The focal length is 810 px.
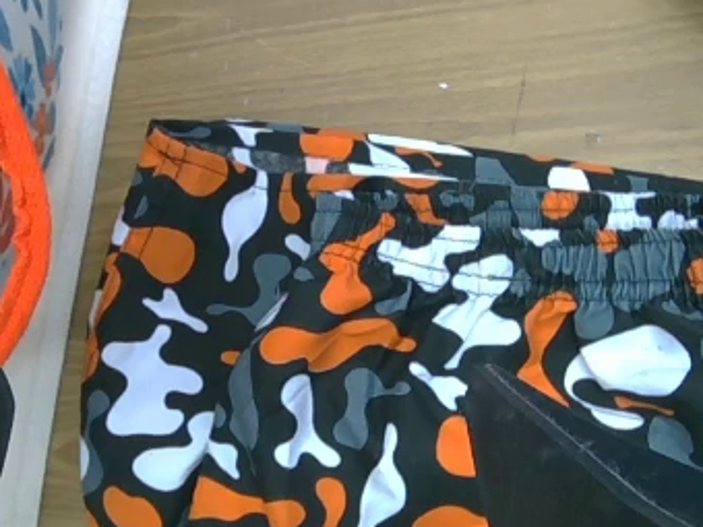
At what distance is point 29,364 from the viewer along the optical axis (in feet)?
1.187

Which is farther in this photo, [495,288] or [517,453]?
[495,288]

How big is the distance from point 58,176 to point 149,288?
0.255 ft

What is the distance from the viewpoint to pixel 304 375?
319 millimetres

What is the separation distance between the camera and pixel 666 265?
1.002ft

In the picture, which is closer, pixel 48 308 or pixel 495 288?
pixel 495 288

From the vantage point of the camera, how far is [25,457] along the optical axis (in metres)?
0.357

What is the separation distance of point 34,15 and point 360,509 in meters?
0.243

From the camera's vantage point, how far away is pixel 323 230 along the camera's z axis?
0.331m

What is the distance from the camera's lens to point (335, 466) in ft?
1.055

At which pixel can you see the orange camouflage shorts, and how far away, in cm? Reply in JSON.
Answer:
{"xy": [426, 484], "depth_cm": 30.9}

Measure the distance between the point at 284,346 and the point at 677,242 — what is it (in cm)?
14.8

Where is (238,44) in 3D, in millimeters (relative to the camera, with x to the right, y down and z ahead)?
(-55, -105, 389)

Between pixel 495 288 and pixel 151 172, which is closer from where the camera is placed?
pixel 495 288

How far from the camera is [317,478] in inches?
12.62

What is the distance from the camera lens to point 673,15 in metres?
0.360

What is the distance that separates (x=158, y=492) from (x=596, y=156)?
23.3 centimetres

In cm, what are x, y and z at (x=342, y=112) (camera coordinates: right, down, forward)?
(-0.5, -6.9, 37.5)
